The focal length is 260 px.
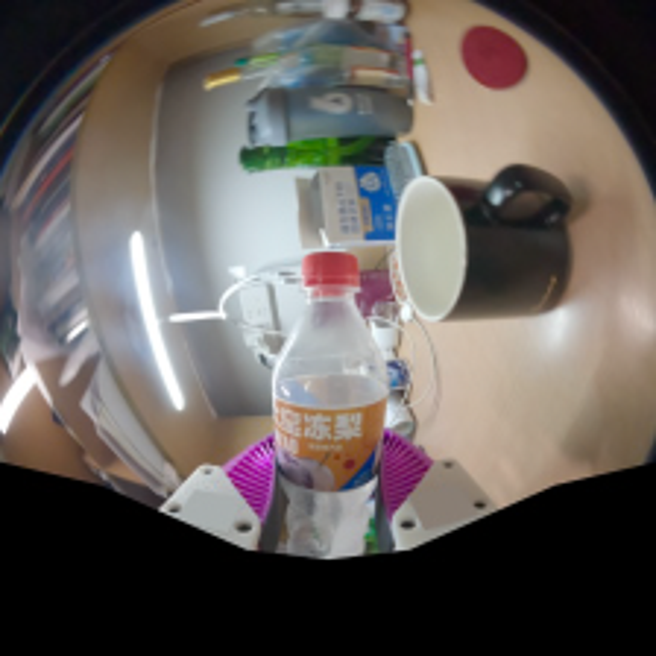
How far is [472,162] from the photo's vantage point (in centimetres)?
17.9

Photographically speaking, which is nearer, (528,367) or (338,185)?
(528,367)

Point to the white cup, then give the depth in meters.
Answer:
(431,247), 0.162 meters

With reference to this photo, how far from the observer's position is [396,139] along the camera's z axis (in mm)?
324

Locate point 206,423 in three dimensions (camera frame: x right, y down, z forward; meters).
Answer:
(-0.321, 0.252, 0.578)

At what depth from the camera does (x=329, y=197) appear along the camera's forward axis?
33.8cm

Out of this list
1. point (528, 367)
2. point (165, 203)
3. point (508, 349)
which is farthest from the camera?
point (165, 203)

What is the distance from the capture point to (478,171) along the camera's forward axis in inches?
6.93

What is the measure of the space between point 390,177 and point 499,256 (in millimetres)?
288

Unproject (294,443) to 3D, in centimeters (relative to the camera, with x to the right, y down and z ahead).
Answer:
(-1.4, 4.5, 9.1)

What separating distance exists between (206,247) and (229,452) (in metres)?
0.52

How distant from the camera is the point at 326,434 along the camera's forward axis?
0.285ft

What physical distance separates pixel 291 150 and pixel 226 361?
56.1 centimetres

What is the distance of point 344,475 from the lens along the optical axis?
90 mm

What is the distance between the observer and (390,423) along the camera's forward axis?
1.345 feet

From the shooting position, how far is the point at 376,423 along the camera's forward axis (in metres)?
0.09

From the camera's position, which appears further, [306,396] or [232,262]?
[232,262]

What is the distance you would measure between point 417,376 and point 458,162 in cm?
32.9
